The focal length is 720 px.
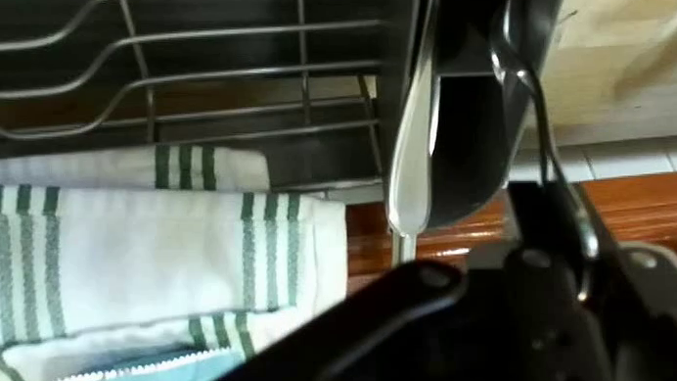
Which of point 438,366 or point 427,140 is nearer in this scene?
point 438,366

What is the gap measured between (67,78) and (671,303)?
0.329 m

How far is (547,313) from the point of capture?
102mm

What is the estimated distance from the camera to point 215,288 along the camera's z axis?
1.218ft

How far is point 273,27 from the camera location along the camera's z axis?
0.378 meters

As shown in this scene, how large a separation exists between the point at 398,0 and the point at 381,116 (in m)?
0.101

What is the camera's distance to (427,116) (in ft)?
0.920

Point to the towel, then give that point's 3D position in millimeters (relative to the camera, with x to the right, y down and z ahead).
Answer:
(133, 242), at (-98, 25, 359)

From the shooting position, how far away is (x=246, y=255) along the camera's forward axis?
1.204 ft

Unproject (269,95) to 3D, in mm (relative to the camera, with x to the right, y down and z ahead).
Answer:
(-39, -55, 415)

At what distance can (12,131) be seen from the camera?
39.3 cm

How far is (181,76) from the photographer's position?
39.7 cm

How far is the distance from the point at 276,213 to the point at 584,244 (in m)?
0.243

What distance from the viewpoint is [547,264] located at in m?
0.123

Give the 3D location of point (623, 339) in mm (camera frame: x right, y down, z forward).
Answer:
(47, 25, 115)

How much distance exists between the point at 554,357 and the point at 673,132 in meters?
0.567

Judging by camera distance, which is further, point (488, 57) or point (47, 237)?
point (47, 237)

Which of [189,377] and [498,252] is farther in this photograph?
[189,377]
